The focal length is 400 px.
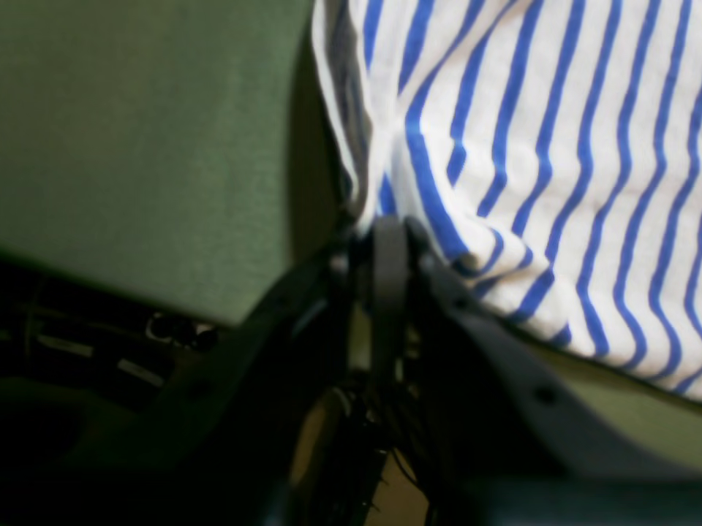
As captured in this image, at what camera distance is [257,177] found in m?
0.133

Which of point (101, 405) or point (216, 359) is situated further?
point (101, 405)

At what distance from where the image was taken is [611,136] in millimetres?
156

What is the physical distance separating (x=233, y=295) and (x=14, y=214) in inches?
2.60

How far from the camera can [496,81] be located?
0.148 meters

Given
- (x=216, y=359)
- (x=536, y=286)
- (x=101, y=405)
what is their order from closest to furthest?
(x=216, y=359) < (x=536, y=286) < (x=101, y=405)

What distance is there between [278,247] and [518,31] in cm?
12.3

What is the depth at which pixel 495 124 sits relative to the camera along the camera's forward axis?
148mm

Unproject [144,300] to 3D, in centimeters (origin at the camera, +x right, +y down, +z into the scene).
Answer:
(-6.5, 1.2, 12.8)

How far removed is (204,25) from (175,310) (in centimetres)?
9.1

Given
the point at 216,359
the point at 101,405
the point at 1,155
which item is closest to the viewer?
the point at 216,359

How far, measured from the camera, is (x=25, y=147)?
0.120 meters

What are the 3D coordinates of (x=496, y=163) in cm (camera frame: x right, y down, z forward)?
(5.4, -3.7, 14.6)

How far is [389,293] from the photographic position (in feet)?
0.325

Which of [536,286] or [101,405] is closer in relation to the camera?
[536,286]

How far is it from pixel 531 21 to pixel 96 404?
0.877 meters

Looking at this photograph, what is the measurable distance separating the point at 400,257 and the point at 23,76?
122 millimetres

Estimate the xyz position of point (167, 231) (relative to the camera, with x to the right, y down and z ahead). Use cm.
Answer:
(-5.7, -1.0, 12.8)

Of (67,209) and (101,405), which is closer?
(67,209)

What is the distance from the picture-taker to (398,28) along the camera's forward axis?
0.131m

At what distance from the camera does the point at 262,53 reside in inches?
5.22

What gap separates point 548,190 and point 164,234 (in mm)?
137

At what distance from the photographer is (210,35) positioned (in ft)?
0.425
